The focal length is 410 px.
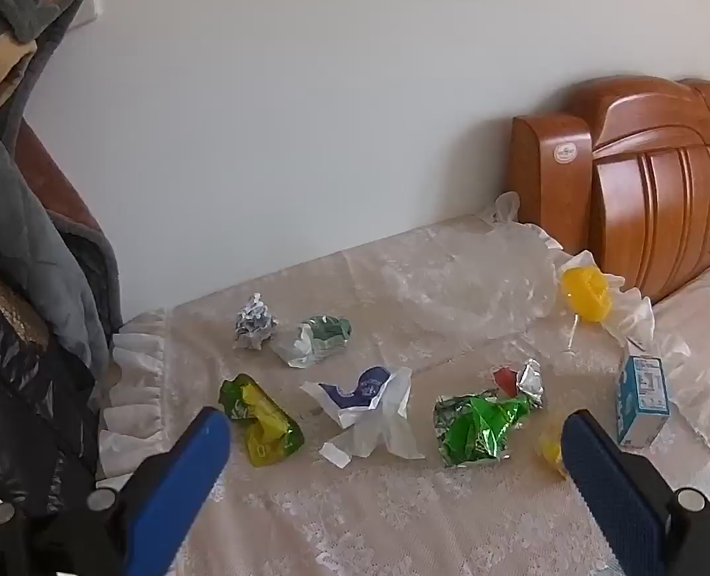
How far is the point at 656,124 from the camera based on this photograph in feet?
2.085

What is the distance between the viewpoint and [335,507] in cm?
34.7

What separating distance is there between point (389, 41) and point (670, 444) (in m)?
0.641

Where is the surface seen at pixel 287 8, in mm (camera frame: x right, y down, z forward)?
(-100, -375, 447)

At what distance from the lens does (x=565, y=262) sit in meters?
0.566

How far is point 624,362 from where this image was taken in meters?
0.368

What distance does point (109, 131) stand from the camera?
0.458 meters

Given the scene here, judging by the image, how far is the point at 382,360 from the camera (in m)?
0.481

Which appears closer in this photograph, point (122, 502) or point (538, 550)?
point (122, 502)

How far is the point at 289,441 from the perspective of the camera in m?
0.396

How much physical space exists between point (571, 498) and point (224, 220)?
1.899 ft

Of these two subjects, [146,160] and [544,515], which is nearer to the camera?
[544,515]

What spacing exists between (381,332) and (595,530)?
1.138ft

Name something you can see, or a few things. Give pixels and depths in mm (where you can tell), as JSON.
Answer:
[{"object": "green foil wrapper", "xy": [478, 427], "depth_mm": 340}, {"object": "yellow-green wrapper", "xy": [260, 424], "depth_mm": 408}, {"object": "lace-covered table", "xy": [376, 542]}, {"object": "crumpled paper ball", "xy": [255, 322], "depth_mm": 522}, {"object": "blue-white carton", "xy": [643, 401], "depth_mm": 308}]

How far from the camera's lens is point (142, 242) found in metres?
0.558

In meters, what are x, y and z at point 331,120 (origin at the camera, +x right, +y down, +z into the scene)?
(-0.038, -0.245, 0.561)

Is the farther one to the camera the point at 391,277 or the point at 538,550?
the point at 391,277

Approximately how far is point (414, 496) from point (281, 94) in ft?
1.717
